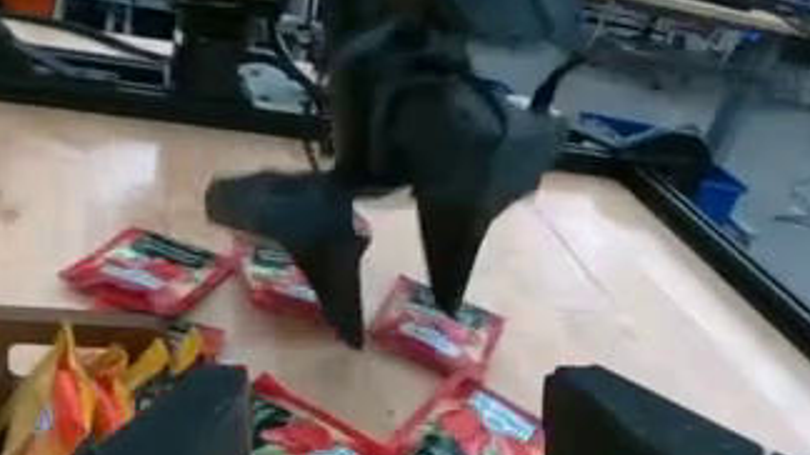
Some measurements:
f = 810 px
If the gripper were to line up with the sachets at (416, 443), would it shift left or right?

right

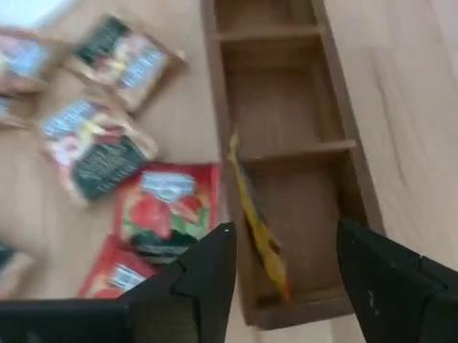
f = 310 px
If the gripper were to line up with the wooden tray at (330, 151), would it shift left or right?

right

